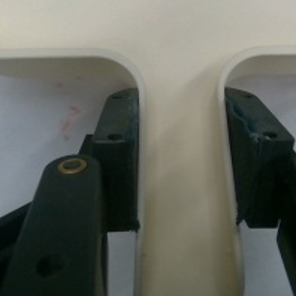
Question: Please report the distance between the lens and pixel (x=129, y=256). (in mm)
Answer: 136 millimetres

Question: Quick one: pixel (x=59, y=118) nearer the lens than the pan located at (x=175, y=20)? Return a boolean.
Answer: false

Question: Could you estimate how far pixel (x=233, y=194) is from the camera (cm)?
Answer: 8.4 centimetres

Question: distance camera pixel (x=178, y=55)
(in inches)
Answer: 4.2 inches

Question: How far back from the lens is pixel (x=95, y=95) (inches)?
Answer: 5.6 inches

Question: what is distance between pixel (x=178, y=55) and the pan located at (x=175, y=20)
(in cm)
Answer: 1.5 centimetres

